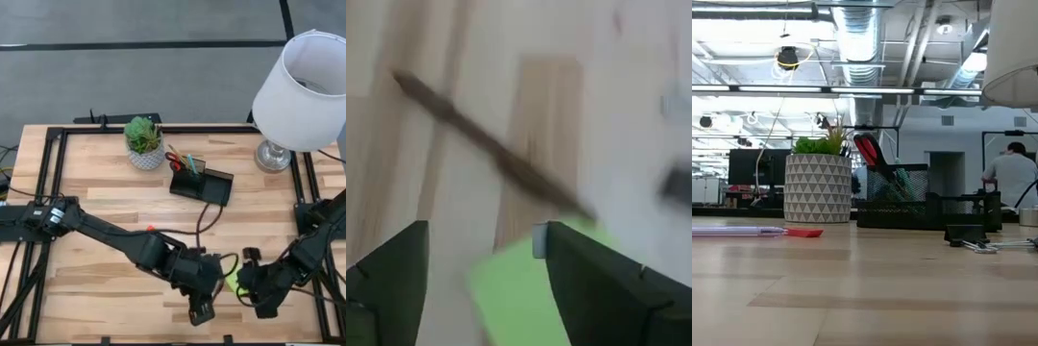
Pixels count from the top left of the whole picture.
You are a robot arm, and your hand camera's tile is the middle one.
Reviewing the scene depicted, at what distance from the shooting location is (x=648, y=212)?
0.652ft

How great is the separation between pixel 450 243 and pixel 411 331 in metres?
0.110

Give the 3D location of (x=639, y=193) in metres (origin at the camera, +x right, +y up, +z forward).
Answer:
(0.062, -0.011, 0.201)

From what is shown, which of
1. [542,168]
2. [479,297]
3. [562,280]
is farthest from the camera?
[542,168]

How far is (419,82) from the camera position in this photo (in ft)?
0.686

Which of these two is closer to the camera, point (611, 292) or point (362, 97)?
point (611, 292)

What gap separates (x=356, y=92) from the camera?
20.7 centimetres

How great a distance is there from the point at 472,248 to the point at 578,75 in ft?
0.380

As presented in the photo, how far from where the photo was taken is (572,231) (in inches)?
4.01

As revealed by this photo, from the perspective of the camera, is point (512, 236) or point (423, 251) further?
point (512, 236)

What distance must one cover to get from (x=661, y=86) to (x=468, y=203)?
0.414 ft

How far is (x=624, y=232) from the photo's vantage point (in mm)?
195

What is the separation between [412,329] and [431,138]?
0.447 ft

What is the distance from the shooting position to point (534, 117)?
20.8 cm

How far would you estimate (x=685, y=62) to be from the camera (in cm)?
22.0

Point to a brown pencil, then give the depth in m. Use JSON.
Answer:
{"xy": [518, 171], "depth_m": 0.197}

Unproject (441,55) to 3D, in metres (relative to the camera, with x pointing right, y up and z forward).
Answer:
(-0.048, 0.072, 0.215)

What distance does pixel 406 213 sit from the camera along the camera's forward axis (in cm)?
19.1
